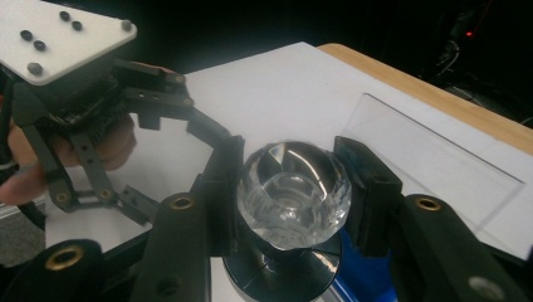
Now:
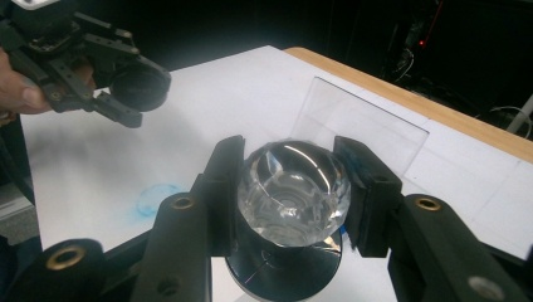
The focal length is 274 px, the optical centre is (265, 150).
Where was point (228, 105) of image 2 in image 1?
[257, 113]
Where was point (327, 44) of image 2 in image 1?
[363, 36]
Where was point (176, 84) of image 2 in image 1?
[202, 87]
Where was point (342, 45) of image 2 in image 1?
[379, 37]
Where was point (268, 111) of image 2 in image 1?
[301, 122]
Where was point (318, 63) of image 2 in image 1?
[357, 63]
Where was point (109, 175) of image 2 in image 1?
hidden
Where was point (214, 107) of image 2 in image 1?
[242, 115]
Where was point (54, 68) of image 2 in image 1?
moved
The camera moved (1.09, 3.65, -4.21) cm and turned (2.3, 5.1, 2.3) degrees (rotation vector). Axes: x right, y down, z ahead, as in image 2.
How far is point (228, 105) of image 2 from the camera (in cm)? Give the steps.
In image 1: (257, 113)
Lens distortion: small
Without the rotation = (257, 113) rotated by (-2.3, -5.1, -2.3) degrees = (231, 125)
Parallax in y = 125 - 105 = 20 px
Pixels from centre = 125 - 150 = -25 px
Depth = (focal length * move down - pixels from centre * move ahead) / parallax = (274 * 3.65 - (-25) * (-4.21)) / 20 = (1000.1 - 105.25) / 20 = 894.85 / 20 = 44.7 cm
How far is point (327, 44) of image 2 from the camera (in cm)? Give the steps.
In image 1: (363, 36)
Lens distortion: small
Without the rotation = (363, 36) rotated by (-2.3, -5.1, -2.3) degrees = (331, 48)
Parallax in x = 331 - 327 = 4 px, too small to triangulate
Depth by eye ≈ 152.3 cm
